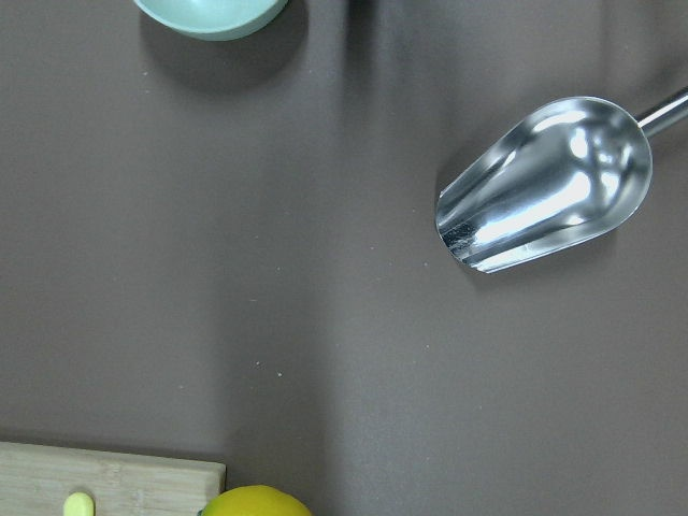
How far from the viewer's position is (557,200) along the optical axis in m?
0.36

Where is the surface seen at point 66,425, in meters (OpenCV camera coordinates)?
(-0.227, 0.137, 0.403)

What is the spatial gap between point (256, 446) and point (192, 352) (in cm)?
9.1

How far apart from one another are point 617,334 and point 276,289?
0.27m

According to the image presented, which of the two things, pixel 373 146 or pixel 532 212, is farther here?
pixel 373 146

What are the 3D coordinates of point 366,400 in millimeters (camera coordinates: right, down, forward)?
(16, 113, 391)

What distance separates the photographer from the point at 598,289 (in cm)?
38.2

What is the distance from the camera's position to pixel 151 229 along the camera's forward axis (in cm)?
39.9

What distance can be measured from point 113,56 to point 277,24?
0.446 feet

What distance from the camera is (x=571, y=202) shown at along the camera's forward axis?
0.36 meters

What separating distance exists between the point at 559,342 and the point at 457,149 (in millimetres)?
169

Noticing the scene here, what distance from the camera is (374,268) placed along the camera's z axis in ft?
1.28

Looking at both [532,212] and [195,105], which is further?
[195,105]

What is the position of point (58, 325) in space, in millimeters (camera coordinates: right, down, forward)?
(-233, 56, 403)

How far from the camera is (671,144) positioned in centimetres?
37.9

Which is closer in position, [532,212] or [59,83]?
[532,212]

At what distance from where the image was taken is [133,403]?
400mm

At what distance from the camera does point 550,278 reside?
384 millimetres

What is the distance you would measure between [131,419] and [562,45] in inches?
17.72

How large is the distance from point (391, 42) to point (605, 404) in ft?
1.07

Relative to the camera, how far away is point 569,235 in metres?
0.36
